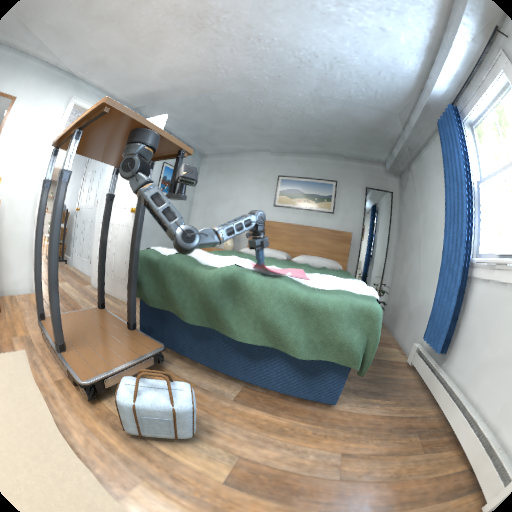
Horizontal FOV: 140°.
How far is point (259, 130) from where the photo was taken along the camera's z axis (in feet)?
8.065

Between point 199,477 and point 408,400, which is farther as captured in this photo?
point 408,400

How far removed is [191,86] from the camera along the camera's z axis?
5.200 feet

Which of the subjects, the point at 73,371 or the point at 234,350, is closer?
the point at 73,371

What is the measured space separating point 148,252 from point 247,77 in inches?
68.33

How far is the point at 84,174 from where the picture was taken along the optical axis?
94.98 inches

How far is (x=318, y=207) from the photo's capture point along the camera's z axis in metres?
2.858

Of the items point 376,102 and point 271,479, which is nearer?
point 271,479

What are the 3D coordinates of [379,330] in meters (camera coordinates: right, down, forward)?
(0.525, 0.317, 0.747)

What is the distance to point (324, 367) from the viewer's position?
0.886 metres

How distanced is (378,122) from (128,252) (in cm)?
290.5

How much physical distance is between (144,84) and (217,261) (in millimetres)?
2059

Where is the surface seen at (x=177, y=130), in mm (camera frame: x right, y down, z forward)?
(-1173, -1876, 2601)

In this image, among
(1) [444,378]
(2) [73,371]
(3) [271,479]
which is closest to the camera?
(3) [271,479]

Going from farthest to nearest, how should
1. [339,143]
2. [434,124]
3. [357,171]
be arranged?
[357,171] > [339,143] > [434,124]

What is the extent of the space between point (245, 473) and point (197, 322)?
0.763m

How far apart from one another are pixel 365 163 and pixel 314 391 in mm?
2989

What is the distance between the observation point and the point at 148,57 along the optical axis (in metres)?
1.075

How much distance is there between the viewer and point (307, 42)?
2.990 ft

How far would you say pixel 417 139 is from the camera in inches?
58.19

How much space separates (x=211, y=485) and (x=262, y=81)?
8.576 ft

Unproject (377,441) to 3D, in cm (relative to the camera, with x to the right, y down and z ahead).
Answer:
(55.9, 85.3, 57.7)

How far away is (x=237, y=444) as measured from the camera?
1.958 feet
